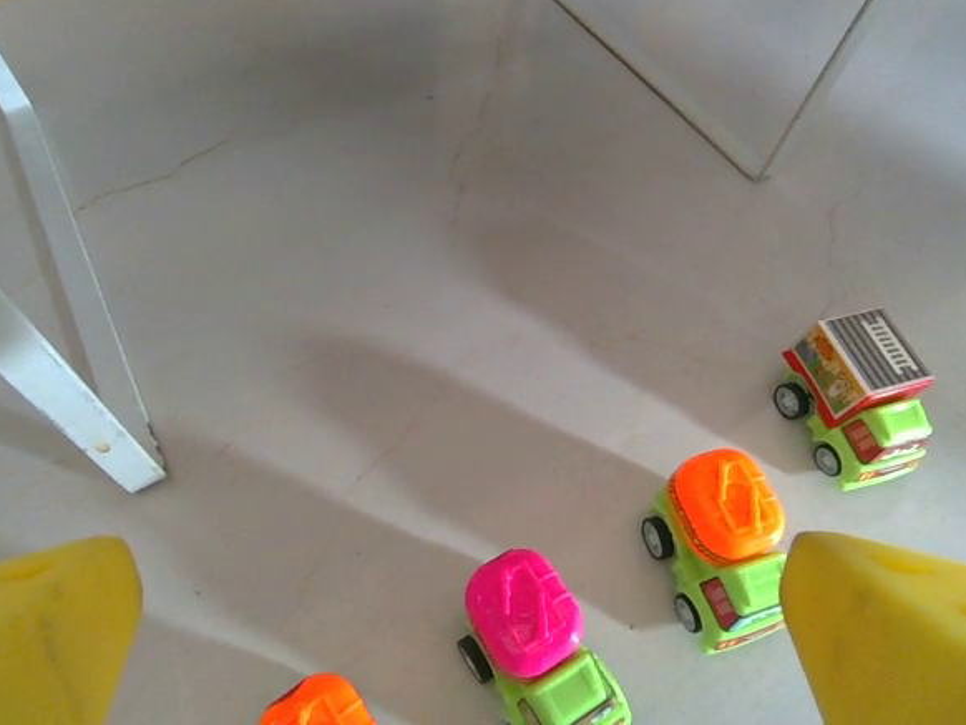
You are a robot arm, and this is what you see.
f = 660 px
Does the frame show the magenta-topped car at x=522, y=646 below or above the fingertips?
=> The magenta-topped car at x=522, y=646 appears below the fingertips in the frame.
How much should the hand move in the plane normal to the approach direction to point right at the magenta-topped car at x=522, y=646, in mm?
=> Shift 16 millimeters right and 66 millimeters down.
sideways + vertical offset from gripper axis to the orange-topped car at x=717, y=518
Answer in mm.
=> Move the gripper 71 millimeters right and 51 millimeters down.
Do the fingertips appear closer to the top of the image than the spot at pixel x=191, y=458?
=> No.
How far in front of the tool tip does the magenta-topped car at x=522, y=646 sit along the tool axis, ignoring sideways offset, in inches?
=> 1.5 inches along the approach axis.
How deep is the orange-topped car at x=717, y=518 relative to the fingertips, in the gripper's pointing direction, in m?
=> Roughly 0.067 meters ahead of the tips.
